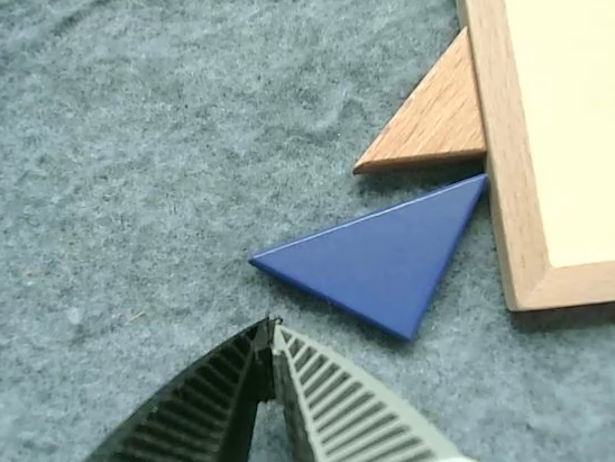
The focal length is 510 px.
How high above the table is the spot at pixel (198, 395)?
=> It's 1.5 in up.
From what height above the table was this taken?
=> The camera is at 5.4 in.
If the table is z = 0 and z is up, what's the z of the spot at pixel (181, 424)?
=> Its height is 1.8 in.
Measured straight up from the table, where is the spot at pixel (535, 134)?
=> Its height is 0.0 in.
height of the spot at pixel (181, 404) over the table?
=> It's 1.6 in up.
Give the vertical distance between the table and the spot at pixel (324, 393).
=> Its height is 1.4 in.
